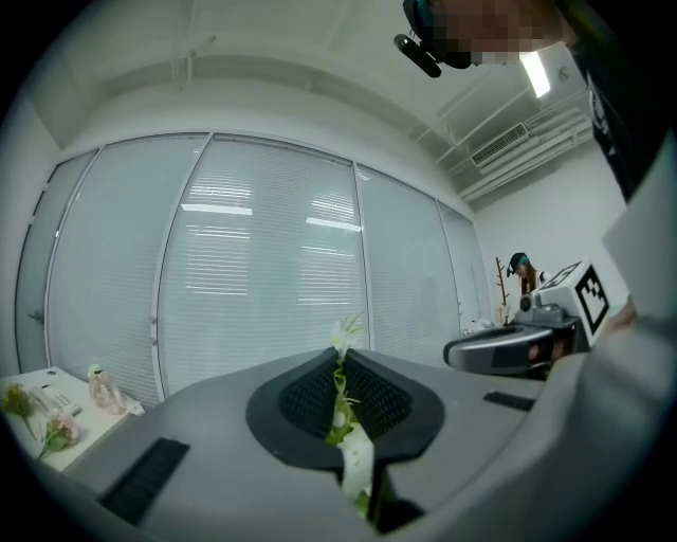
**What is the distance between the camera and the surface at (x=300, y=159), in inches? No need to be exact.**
39 inches from the camera.

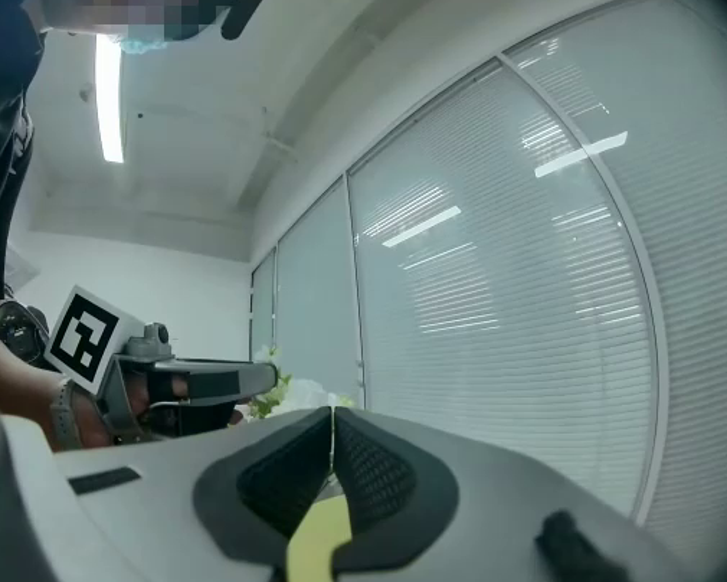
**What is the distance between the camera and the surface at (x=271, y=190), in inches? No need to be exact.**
100 inches from the camera.

